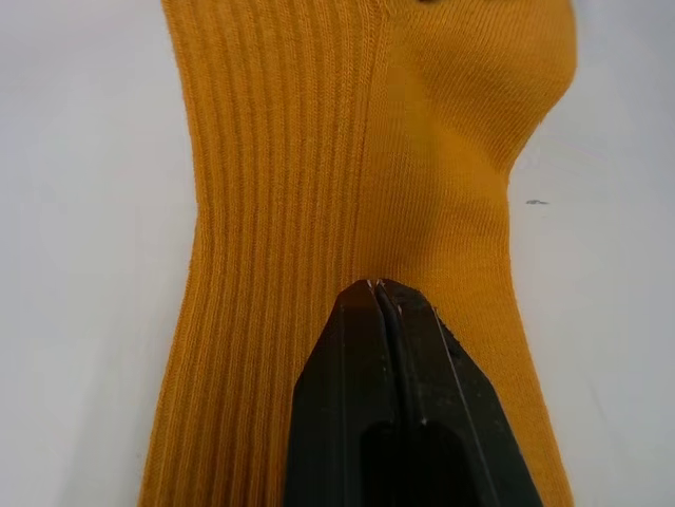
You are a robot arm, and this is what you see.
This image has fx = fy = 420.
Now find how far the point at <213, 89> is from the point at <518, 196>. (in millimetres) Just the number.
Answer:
84
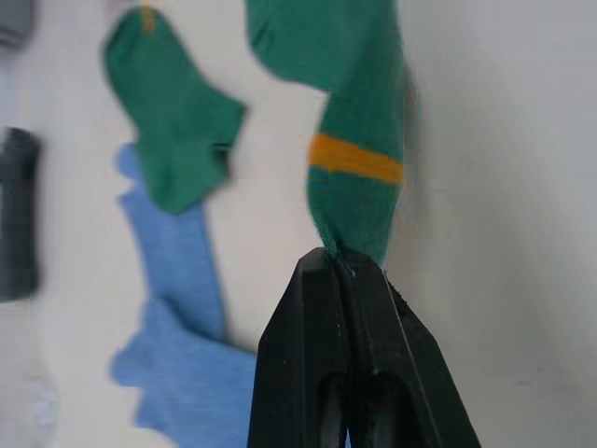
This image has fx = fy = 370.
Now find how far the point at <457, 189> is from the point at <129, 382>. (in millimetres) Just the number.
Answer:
259
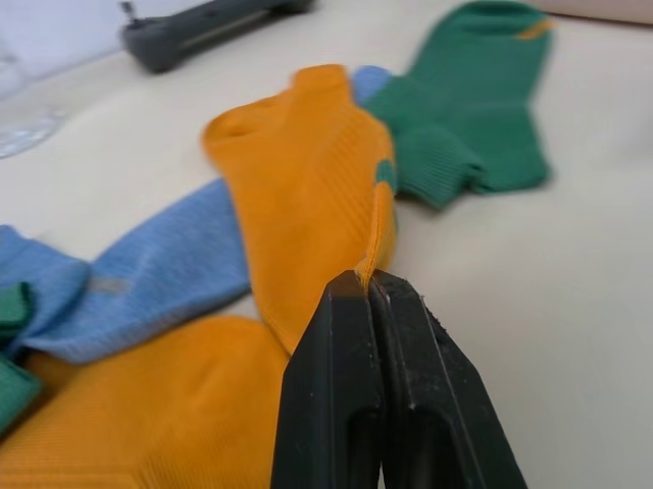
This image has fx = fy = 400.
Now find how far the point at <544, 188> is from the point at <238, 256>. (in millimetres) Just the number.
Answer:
129
